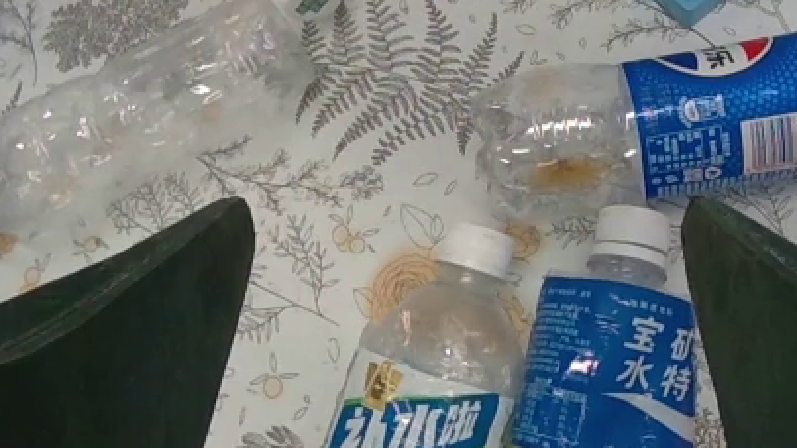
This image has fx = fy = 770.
The gripper's maximum opening is 48 millimeters. Is the white bottle cap seen at (627, 230) too wide to go between the fingers? Return a boolean.
Answer: False
Picture the camera frozen in place: which way must the white bottle cap seen at (627, 230) move to reach the horizontal centre of the image?
Answer: Left
